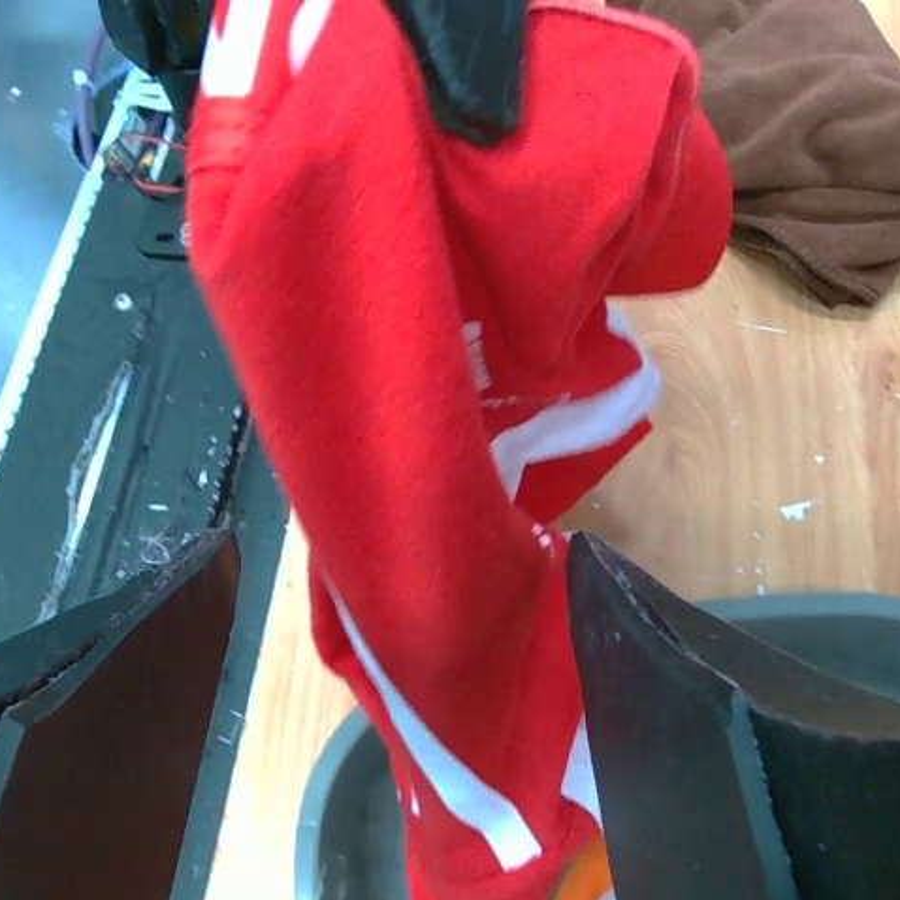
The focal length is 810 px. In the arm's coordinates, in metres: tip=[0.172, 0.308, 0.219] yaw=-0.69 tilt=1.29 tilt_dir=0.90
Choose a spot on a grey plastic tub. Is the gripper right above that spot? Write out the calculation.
Grey plastic tub: at (876, 639)
Spot straight below the gripper: (400, 553)
Offset right in the picture ≈ 0.149 m
Offset up in the picture ≈ 0.011 m (measured in the arm's xy plane; from this camera angle, the point appears below the landing spot)
Picture right, in the arm's axes = (cos(yaw), sin(yaw)) = (cos(-0.69), sin(-0.69)) = (0.771, -0.637)
Picture up, in the arm's axes = (-sin(yaw), cos(yaw)) = (0.637, 0.771)
Move = offset right · picture right + offset up · picture up = 0.149 · (0.771, -0.637) + 0.011 · (0.637, 0.771) = (0.122, -0.086) m
Goal = tip + move = (0.172, 0.308) + (0.122, -0.086) = (0.294, 0.222) m
Length of the move = √(0.122² + (-0.086)²) = 0.149 m
Lined up (within 0.02 m)? 0.149 ≥ 0.02, so no
